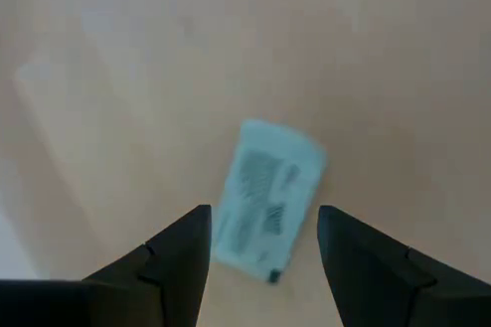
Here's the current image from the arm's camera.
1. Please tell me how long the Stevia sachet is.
6cm
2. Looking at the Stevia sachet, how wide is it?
4cm
